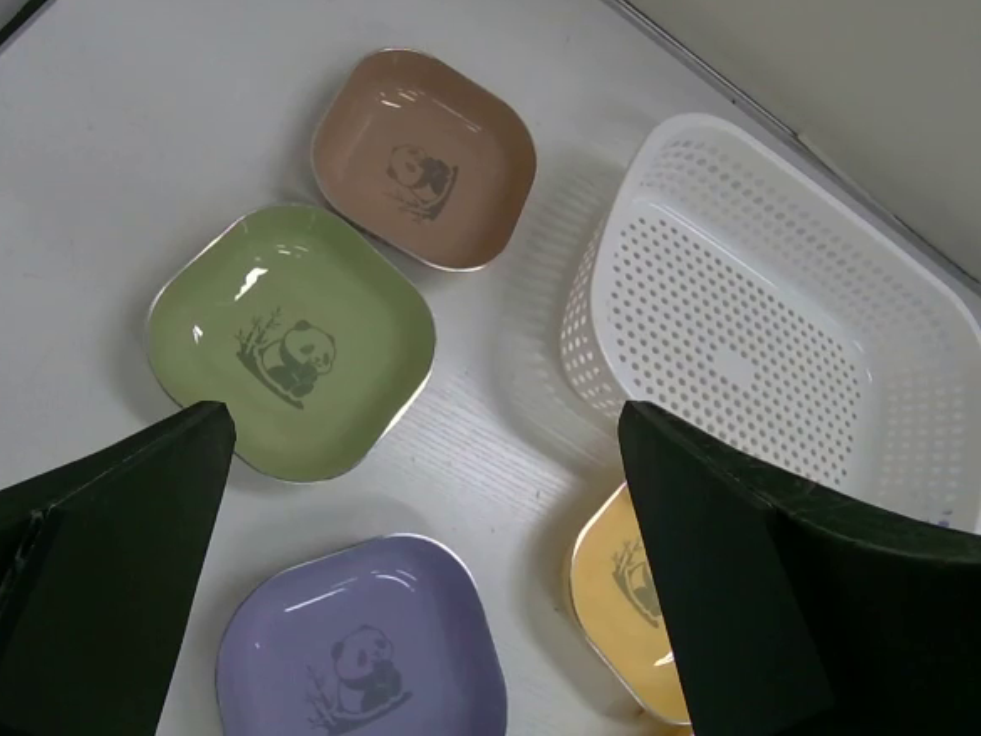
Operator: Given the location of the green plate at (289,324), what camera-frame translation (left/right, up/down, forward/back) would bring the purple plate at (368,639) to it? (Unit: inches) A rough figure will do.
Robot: Left: 2 in, up: 7 in and forward: 1 in
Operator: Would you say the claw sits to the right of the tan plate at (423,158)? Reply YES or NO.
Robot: YES
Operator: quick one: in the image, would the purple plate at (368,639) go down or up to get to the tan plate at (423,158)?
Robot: Up
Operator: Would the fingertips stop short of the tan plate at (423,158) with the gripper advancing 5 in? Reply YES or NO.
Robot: YES
